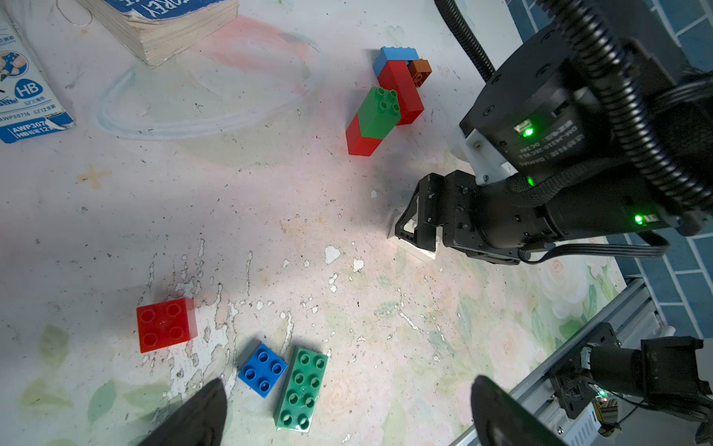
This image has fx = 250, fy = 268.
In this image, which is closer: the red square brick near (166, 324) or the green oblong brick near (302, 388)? the red square brick
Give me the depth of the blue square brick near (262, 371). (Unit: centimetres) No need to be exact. 22 cm
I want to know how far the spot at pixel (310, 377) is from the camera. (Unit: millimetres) 236 mm
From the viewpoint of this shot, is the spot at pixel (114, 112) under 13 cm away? no
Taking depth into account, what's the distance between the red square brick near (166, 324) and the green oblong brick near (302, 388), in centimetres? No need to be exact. 13 cm
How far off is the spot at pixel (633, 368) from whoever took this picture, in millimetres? 357 mm
